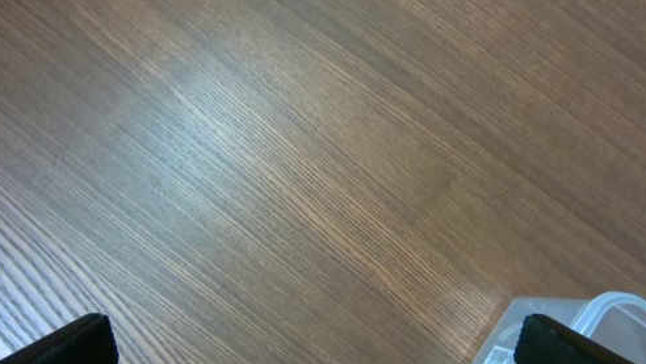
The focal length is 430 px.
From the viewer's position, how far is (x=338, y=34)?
13.20 inches

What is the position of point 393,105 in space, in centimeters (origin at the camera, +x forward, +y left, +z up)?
(32.9, -5.4, 5.9)

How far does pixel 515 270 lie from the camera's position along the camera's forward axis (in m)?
0.32

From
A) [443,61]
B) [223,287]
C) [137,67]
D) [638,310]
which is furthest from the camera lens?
[443,61]

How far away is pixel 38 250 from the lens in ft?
0.95

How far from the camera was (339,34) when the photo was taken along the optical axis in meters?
0.34

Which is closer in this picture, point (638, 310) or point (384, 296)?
point (638, 310)

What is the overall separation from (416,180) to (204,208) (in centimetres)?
15.7

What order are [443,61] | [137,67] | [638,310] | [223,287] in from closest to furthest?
[638,310] → [223,287] → [137,67] → [443,61]

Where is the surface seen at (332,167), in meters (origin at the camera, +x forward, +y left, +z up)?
(0.316, -0.007, 0.011)

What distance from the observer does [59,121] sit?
0.30 meters

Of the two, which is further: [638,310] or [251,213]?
[251,213]

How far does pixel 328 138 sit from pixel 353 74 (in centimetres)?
5.6

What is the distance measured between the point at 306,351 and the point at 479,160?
0.19 meters

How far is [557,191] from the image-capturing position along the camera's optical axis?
1.077 feet

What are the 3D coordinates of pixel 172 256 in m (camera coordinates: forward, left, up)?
(0.295, 0.105, -0.052)

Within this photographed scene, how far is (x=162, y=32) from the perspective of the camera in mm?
324

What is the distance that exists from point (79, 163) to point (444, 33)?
295mm

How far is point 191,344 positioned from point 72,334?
0.740 feet

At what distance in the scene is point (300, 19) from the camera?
335 millimetres

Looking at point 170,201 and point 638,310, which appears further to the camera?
point 170,201

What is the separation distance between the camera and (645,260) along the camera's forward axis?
1.065 feet

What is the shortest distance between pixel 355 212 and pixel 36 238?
0.731 ft
